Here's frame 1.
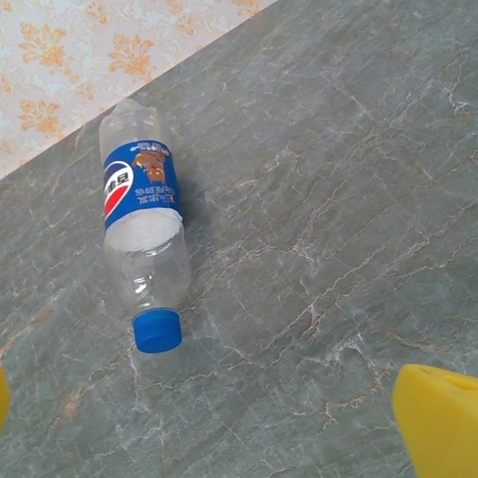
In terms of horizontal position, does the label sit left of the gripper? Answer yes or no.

Yes

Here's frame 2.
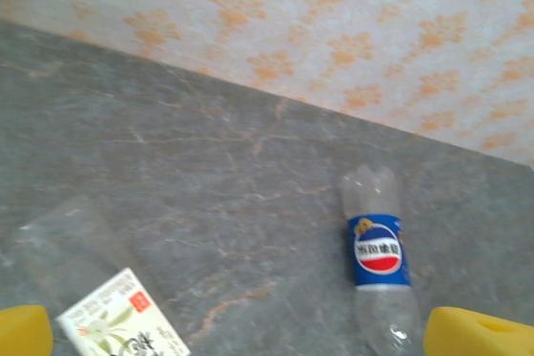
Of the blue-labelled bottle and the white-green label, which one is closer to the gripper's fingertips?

The white-green label

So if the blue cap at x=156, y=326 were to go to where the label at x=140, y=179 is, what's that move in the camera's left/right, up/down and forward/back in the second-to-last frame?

Left 1.8 cm, then up 9.9 cm, then forward 5.4 cm

